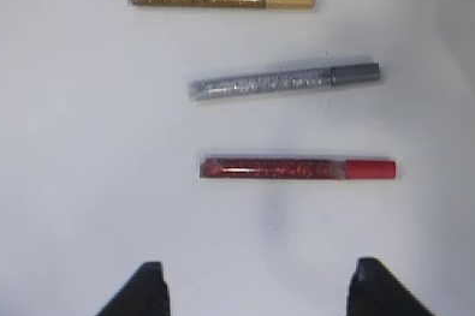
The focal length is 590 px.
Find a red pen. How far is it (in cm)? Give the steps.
Pixel: (297, 170)
Edge pixels: (200, 166), (397, 169)
Apparent span = √((397 − 200)² + (169 − 166)²) = 197 px
Actual span ≈ 13.2 cm
Depth = focal length × actual span / apparent span = 590 × 13.2 / 197 = 39.5 cm
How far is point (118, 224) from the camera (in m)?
0.412
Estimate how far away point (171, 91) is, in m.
0.419
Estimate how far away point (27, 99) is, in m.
0.431
